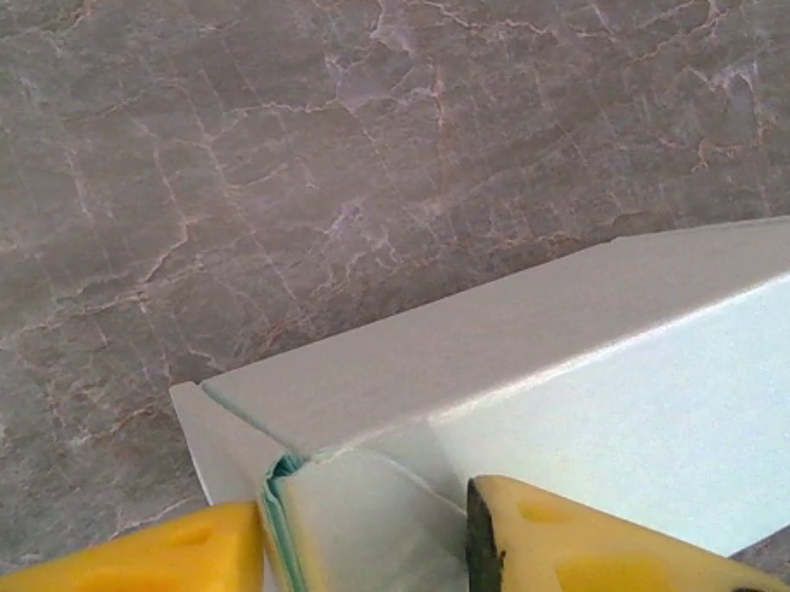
**Is the gripper pointing at the paper box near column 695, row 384 tightly enough, meaning within 20 millimeters? Reply YES or NO.**
NO.

**depth of the paper box
Answer in a sentence.**
The z-distance from the camera to the paper box is 109 millimeters.

